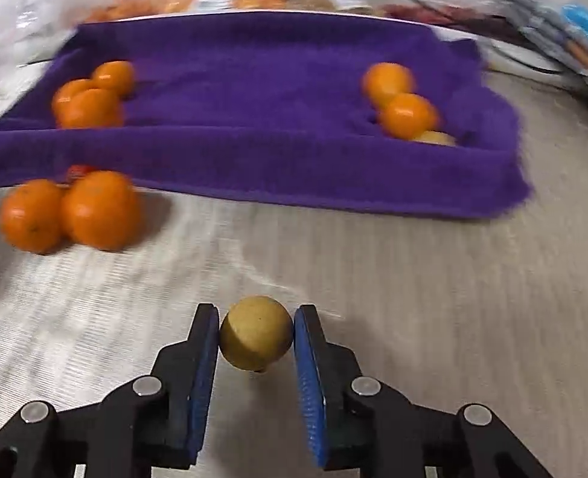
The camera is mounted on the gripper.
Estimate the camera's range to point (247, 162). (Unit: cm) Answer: 17.7 cm
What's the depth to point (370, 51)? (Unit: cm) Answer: 29.7 cm
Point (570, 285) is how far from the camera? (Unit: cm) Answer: 15.8 cm
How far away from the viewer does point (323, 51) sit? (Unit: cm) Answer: 30.3 cm
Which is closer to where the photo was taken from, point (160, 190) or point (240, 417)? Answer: point (240, 417)
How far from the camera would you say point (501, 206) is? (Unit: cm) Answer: 17.8 cm
